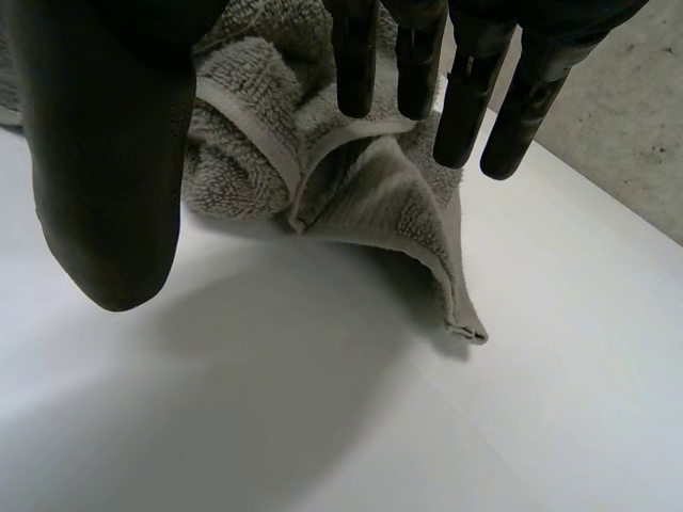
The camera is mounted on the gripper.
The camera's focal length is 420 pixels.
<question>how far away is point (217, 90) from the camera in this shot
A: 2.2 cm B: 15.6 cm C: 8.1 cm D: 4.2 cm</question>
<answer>B</answer>
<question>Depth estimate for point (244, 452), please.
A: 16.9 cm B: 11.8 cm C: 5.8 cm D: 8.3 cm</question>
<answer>B</answer>
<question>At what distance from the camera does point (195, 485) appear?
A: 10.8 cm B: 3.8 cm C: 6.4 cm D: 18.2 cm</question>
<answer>A</answer>
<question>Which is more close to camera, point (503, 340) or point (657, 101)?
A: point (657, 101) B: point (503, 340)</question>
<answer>B</answer>
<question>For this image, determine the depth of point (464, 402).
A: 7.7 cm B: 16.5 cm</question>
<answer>B</answer>
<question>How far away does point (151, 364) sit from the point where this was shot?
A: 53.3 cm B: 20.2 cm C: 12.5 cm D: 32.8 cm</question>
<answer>C</answer>
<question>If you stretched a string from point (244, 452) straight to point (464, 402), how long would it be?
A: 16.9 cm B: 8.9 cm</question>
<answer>B</answer>
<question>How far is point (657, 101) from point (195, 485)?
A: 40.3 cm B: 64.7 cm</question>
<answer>B</answer>
